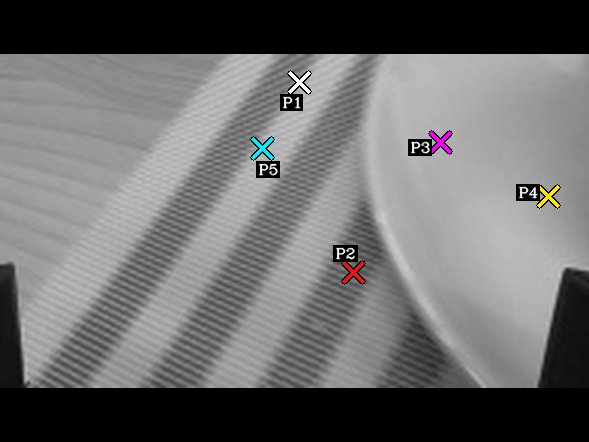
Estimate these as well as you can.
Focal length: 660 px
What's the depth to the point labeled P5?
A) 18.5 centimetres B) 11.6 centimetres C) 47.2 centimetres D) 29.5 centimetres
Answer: A) 18.5 centimetres
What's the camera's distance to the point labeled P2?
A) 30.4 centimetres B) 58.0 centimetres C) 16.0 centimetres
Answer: C) 16.0 centimetres
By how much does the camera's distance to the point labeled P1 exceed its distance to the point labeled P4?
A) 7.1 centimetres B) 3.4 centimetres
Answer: B) 3.4 centimetres
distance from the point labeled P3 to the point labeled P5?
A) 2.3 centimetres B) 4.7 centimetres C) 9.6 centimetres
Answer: B) 4.7 centimetres
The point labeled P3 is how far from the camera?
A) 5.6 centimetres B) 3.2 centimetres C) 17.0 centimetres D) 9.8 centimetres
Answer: C) 17.0 centimetres
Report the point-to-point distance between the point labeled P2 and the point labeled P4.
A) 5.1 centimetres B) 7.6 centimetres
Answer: A) 5.1 centimetres
